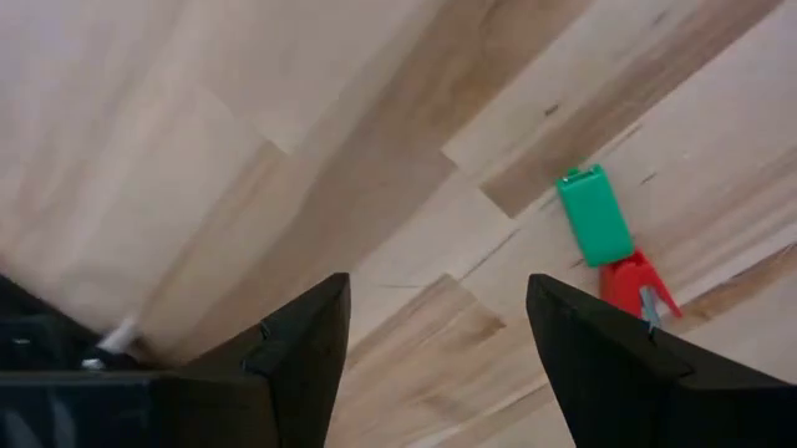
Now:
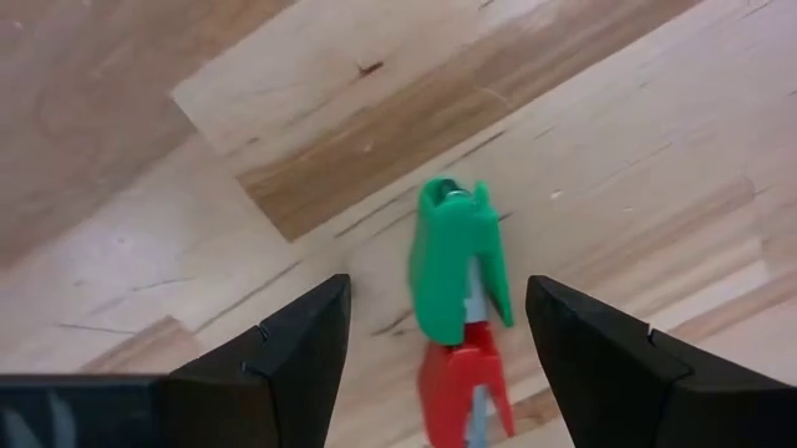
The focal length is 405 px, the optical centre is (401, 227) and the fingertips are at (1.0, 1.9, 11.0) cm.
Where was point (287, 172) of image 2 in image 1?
[507, 178]
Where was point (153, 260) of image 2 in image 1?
[436, 242]
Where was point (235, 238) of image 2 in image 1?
[480, 221]
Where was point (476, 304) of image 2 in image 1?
[629, 240]
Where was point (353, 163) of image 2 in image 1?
[545, 164]
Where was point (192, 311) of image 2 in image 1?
[457, 268]
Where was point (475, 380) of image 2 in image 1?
[639, 283]
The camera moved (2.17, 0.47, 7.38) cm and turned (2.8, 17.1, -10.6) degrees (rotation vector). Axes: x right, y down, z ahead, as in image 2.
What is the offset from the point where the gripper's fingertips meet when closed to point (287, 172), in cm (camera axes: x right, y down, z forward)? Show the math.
Same point in image 1: (507, 178)
Lens distortion: small
With the camera's turn undone = (507, 178) rotated by (-2.8, -17.1, 10.6) degrees = (389, 208)
Parallax in x = 389 - 287 = 102 px
Pixels from centre = 389 - 401 = -12 px
Depth = (focal length * move right - pixels from centre * move ahead) / parallax = (405 * 2.17 - (-12) * 7.38) / 102 = (878.85 - (-88.56)) / 102 = 967.41 / 102 = 9.5 cm
Right of the camera = (x - centre x) * depth / focal length = (287 - 401) * 9.5 / 405 = -2.7 cm
Down from the camera = (y - centre y) * depth / focal length = (172 - 227) * 9.5 / 405 = -1.3 cm
Offset = (right, down, depth) - fingertips = (-2.7, -1.3, 9.5) - (1.0, 1.9, 11.0) = (-3.7, -3.2, -1.5) cm
Between the fingers? no
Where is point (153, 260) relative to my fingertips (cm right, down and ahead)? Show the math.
Same point in image 1: (436, 242)
Lens distortion: small
With the camera's turn undone = (436, 242) rotated by (-2.8, -17.1, 10.6) degrees = (309, 257)
Parallax in x = 309 - 153 = 156 px
Pixels from centre = 309 - 401 = -92 px
Depth = (focal length * move right - pixels from centre * move ahead) / parallax = (405 * 2.17 - (-92) * 7.38) / 156 = (878.85 - (-678.96)) / 156 = 1557.81 / 156 = 10.0 cm
Right of the camera = (x - centre x) * depth / focal length = (153 - 401) * 10.0 / 405 = -6.1 cm
Down from the camera = (y - centre y) * depth / focal length = (260 - 227) * 10.0 / 405 = 0.8 cm
Offset = (right, down, depth) - fingertips = (-6.1, 0.8, 10.0) - (1.0, 1.9, 11.0) = (-7.1, -1.1, -1.0) cm
Between the fingers? no
